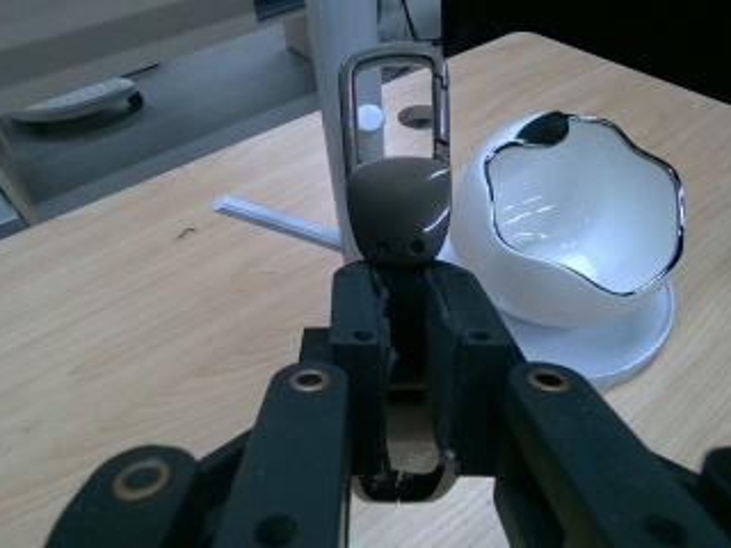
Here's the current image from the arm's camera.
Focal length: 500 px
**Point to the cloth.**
I can't see the cloth here.

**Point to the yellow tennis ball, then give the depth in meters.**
I can't see the yellow tennis ball here.

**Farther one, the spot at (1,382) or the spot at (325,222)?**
In this photo, of the spot at (1,382) and the spot at (325,222), the more distant one is the spot at (325,222).

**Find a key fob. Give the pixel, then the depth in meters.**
(396,211), 0.110 m

